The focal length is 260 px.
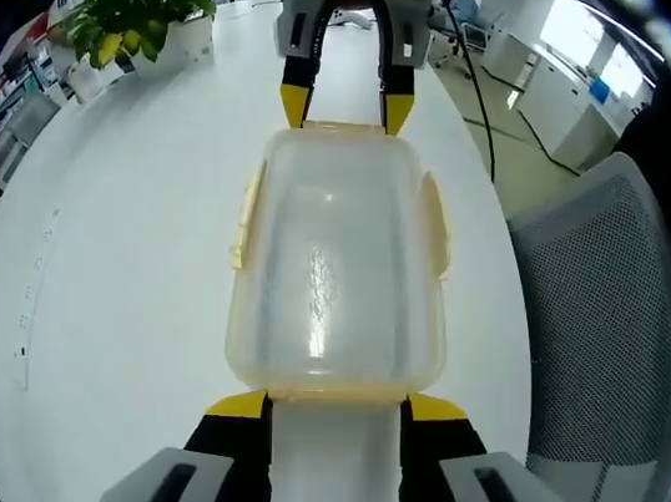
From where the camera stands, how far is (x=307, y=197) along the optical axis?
215 millimetres

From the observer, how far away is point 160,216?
224 millimetres

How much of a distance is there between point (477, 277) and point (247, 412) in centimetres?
21.6

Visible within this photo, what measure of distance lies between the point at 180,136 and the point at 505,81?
12.913ft

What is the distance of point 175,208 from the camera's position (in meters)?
0.229

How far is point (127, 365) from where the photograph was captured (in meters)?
0.158

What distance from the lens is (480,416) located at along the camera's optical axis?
161 millimetres

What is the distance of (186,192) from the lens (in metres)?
0.238

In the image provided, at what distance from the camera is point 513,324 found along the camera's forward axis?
19.9 cm

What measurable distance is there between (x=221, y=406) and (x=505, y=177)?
1962mm

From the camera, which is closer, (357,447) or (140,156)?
(357,447)

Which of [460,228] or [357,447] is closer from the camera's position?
[357,447]

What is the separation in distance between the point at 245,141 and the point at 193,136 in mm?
79

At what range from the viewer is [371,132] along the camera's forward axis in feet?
0.596

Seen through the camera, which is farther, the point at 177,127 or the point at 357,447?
the point at 177,127

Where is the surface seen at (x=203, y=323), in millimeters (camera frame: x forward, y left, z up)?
(182, 103, -54)

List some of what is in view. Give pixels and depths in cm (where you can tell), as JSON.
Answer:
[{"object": "white table", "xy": [119, 263], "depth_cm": 19.8}, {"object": "container", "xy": [337, 263]}]

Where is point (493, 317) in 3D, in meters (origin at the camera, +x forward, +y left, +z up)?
(0.201, -0.141, -0.057)
